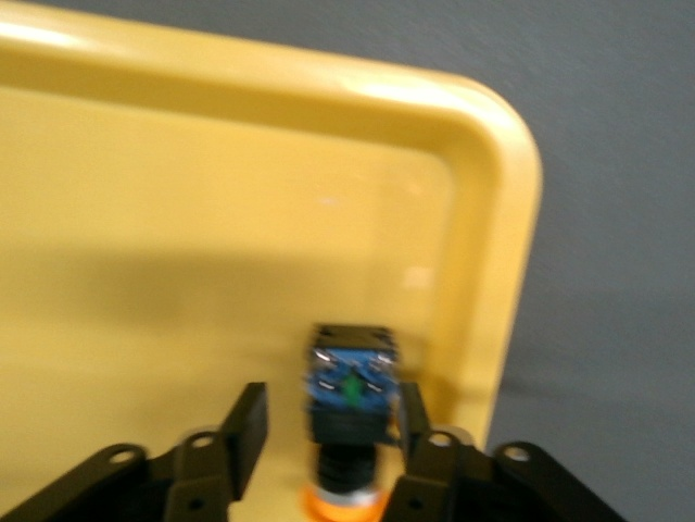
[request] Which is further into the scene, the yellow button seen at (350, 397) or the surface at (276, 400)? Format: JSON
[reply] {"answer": "surface at (276, 400)"}
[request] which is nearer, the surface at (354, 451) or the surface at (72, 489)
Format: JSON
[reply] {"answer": "surface at (72, 489)"}
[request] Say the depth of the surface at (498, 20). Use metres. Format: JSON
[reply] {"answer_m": 0.166}
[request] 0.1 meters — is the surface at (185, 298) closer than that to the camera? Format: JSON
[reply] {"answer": false}
